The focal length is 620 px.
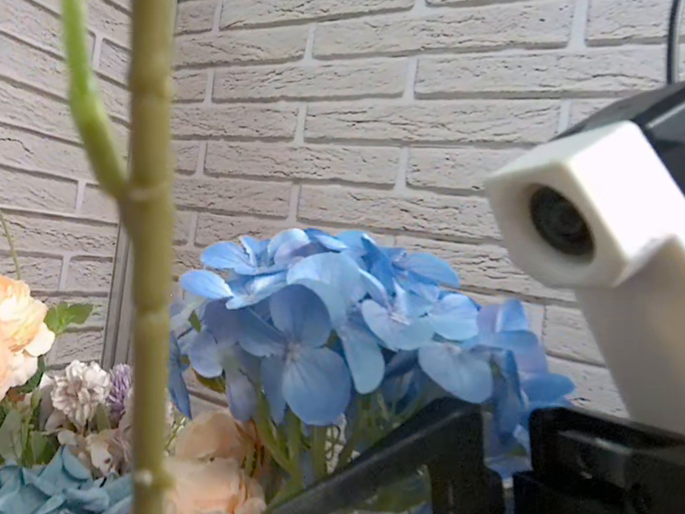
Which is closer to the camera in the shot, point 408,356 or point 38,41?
point 408,356

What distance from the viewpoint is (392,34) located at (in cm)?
75.1

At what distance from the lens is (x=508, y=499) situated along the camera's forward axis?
9.19 inches

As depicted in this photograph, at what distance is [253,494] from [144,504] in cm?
21.9

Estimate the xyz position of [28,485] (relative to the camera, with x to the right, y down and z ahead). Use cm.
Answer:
(-11.8, 8.2, 21.6)

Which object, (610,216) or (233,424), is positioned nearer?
(610,216)

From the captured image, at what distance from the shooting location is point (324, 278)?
21.7cm

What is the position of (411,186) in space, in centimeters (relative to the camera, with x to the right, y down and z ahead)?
(6.6, -7.4, 74.2)

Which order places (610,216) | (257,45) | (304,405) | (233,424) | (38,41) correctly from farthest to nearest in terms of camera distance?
(257,45) → (38,41) → (233,424) → (304,405) → (610,216)

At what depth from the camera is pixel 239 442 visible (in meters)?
0.292

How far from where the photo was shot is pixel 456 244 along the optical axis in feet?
2.386

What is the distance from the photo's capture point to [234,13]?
2.688ft

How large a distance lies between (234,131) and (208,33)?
141 mm

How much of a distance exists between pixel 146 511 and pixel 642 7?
71.6 cm

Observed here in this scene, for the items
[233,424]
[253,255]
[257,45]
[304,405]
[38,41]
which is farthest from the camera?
[257,45]

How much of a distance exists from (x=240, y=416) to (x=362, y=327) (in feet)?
0.227

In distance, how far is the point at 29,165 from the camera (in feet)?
2.198

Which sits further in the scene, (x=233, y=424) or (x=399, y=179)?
(x=399, y=179)

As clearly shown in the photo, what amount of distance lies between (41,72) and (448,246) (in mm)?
499

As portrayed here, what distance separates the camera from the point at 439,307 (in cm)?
24.1

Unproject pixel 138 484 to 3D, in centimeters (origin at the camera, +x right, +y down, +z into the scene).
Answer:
(-2.3, 2.4, 6.6)

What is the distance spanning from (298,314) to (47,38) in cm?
61.5

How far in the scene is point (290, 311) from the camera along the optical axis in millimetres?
216
